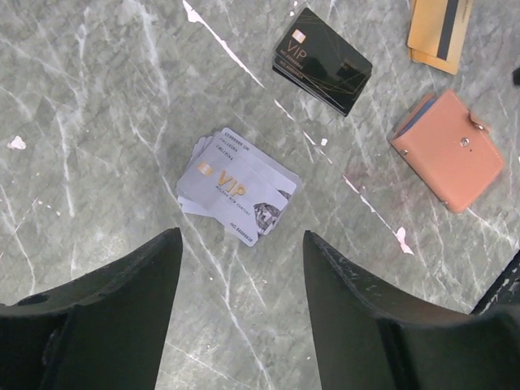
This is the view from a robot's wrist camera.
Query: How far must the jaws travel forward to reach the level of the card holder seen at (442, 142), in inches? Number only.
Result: 7
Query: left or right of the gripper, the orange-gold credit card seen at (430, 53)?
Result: right
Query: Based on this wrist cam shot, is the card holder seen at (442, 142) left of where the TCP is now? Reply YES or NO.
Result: NO
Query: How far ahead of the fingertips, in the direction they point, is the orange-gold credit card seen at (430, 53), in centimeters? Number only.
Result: 26
